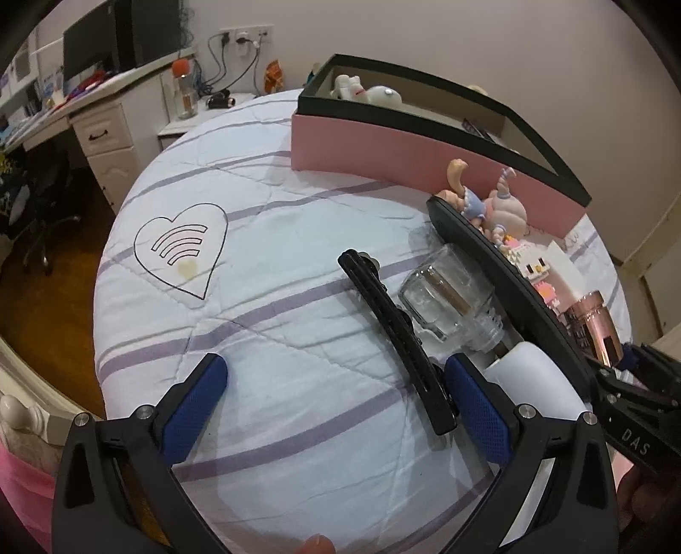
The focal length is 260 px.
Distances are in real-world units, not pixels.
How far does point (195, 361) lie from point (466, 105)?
0.44 m

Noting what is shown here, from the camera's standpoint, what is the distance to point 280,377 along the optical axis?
0.10m

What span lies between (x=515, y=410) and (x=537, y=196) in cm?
19.3

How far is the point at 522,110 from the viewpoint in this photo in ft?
2.69

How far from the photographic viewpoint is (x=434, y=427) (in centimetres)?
9.1

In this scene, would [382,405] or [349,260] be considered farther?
[349,260]

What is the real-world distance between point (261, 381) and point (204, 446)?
1.55 inches

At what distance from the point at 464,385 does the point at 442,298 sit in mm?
50

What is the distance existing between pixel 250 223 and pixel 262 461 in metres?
0.12

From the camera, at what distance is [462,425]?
0.10 meters

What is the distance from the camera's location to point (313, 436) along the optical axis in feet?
0.30

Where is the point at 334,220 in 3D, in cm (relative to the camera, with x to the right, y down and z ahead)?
(0.0, -3.6, 15.6)

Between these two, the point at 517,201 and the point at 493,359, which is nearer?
the point at 493,359

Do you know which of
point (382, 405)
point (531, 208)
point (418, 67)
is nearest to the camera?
point (382, 405)

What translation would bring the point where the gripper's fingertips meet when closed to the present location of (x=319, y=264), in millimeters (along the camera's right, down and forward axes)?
(-8, -43, 6)

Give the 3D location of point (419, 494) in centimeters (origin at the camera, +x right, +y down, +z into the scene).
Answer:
(3.7, 9.1, 8.0)

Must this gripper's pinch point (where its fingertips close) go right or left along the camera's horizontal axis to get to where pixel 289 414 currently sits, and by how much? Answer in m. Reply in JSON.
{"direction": "left", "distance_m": 0.018}

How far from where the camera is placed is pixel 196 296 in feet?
0.39

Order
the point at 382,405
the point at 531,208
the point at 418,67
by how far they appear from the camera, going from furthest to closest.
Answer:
the point at 418,67 > the point at 531,208 > the point at 382,405

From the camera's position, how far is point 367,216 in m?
0.16

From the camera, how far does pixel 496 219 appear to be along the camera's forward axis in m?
0.15

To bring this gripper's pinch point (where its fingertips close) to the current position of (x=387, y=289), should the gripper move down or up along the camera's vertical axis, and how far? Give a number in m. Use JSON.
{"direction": "up", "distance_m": 0.030}

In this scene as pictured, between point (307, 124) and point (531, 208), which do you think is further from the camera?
point (531, 208)

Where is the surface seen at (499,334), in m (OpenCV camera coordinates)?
(0.084, 0.028, 0.112)

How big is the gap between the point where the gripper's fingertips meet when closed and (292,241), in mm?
62

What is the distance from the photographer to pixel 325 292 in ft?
0.42

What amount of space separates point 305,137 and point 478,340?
166 mm
